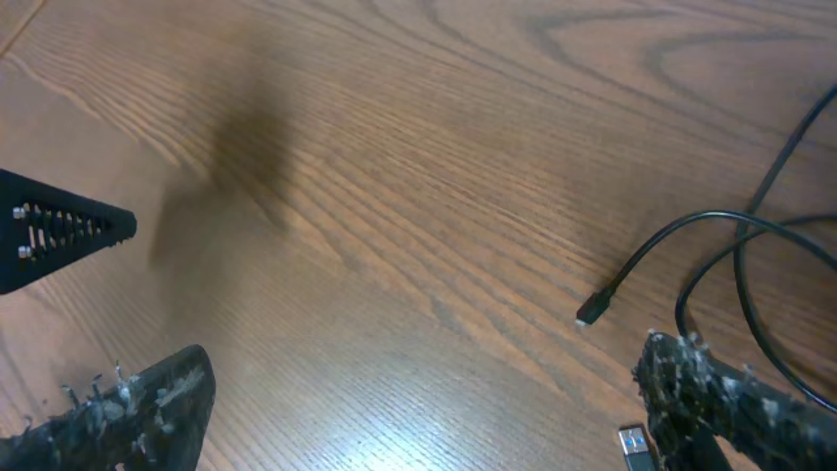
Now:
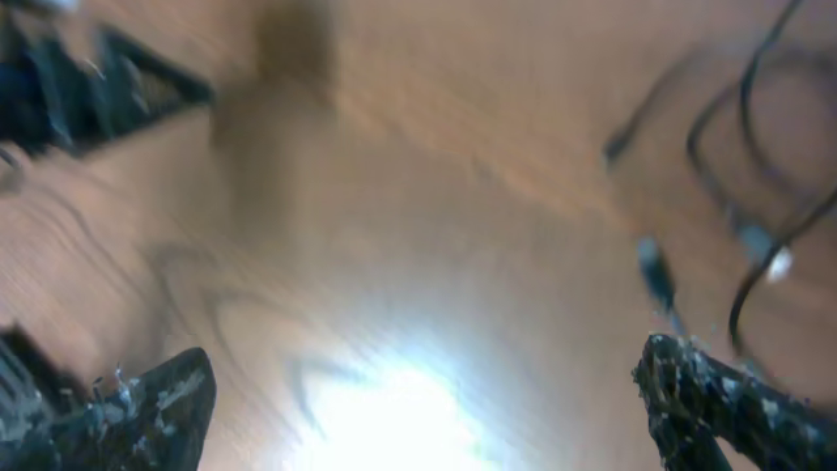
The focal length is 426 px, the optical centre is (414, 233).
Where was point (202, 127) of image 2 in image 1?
[142, 241]
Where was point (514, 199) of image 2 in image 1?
[479, 357]
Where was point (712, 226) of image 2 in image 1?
hidden
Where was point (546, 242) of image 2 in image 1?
[515, 415]
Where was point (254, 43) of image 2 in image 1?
[210, 150]
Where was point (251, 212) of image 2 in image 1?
[185, 343]
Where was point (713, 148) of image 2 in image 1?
[707, 314]
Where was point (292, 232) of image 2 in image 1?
[227, 372]
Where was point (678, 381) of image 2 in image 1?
on the gripper
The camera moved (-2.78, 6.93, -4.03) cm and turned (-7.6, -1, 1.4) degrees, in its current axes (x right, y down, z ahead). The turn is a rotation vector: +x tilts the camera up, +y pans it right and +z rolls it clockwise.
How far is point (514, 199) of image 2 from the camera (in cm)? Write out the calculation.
In image 1: (479, 357)
Lens distortion: small
With the camera's turn undone = (479, 357) rotated by (7.6, 1, -1.4) degrees = (487, 296)
Shift in y = 296 - 199 = 97 px
Pixels from centre = 296 - 233 = 63 px
Depth = (focal length * move down - pixels from centre * move ahead) / shift = (426 * 6.93 - 63 * (-4.03)) / 97 = (2952.18 - (-253.89)) / 97 = 3206.07 / 97 = 33.1 cm
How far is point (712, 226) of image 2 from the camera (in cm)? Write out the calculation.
In image 1: hidden, so can't triangulate
Depth ≈ 28.3 cm
